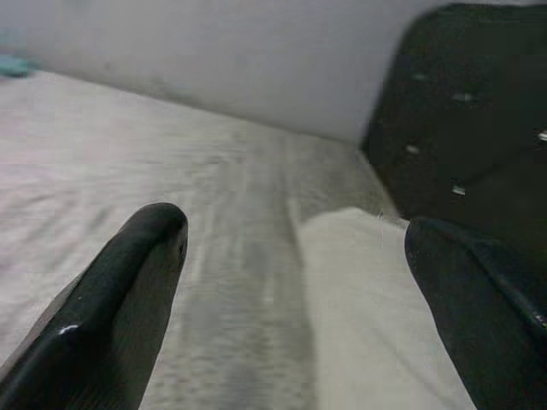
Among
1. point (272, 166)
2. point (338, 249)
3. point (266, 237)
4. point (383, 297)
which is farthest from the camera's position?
point (272, 166)

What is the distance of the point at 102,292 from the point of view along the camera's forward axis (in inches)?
2.38

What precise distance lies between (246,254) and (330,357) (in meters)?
0.303

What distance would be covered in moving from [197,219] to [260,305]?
24.8cm

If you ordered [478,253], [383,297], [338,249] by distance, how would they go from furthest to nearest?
[338,249], [383,297], [478,253]

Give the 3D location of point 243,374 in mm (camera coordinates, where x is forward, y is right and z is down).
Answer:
(473, -47, 233)

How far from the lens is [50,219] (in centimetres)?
62.5

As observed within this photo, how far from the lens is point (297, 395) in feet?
1.554

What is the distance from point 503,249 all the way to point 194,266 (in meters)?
0.590

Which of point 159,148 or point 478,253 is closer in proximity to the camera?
point 478,253

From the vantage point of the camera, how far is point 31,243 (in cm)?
56.9

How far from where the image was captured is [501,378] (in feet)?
0.214

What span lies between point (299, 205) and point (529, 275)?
0.839m

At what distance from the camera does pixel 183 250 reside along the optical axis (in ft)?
0.324

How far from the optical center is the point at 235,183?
91.5 centimetres

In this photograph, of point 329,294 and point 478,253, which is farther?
point 329,294

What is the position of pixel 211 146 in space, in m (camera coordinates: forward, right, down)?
(1.070, -0.203, -0.176)

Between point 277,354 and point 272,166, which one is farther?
point 272,166

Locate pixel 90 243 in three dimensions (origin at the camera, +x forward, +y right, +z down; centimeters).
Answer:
(60.0, -32.5, 7.0)

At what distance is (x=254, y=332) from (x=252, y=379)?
0.077 m

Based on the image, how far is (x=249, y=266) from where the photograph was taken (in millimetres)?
664

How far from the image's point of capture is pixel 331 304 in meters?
0.491
